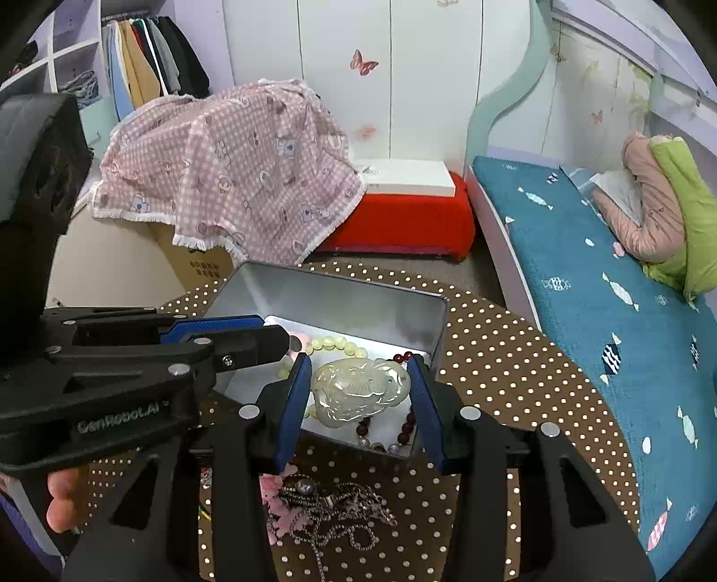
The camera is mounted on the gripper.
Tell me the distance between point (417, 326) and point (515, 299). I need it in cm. Approx. 65.9 centimeters.
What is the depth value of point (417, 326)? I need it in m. Approx. 0.179 meters.
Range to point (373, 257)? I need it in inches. Approx. 51.8 inches.
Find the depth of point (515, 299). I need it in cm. Approx. 69.6 centimeters.
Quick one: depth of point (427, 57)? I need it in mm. Approx. 844 millimeters.
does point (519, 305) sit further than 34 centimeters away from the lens Yep.
